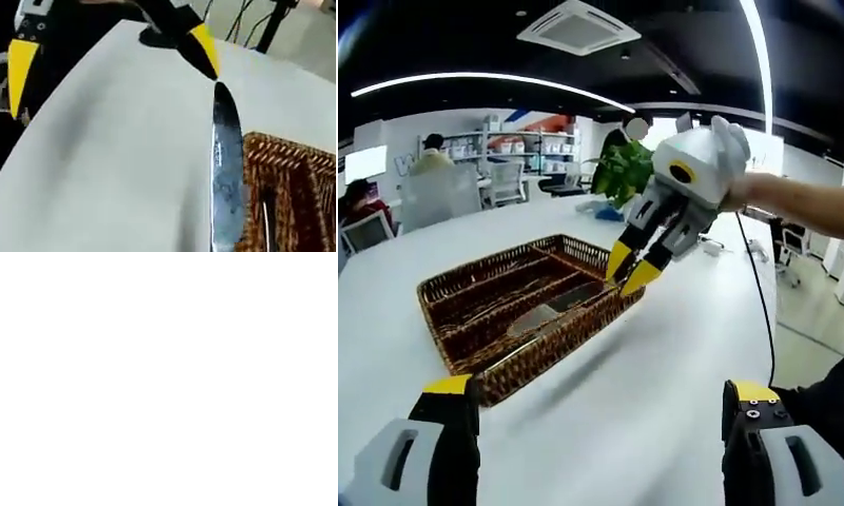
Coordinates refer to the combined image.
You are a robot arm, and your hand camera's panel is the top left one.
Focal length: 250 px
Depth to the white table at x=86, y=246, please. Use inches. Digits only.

8.0

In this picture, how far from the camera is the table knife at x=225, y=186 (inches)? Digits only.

4.8

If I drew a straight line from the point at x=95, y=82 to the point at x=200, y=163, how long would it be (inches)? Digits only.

7.9

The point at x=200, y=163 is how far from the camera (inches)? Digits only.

11.6

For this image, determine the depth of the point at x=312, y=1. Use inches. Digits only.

184.2

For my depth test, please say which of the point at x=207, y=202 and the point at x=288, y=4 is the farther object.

point at x=288, y=4

